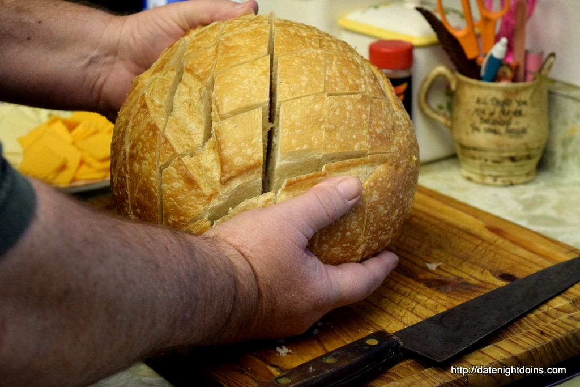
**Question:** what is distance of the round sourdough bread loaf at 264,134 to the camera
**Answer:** 71.2 cm, roughly.

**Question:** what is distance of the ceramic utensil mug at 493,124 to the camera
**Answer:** 98.5 cm, roughly.

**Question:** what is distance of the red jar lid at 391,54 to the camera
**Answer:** 99.2 cm, roughly.

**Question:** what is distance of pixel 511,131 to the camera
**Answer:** 98.4 cm, roughly.

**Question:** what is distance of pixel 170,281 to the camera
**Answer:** 60.2 cm, roughly.

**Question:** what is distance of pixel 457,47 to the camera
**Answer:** 99.4 cm, roughly.

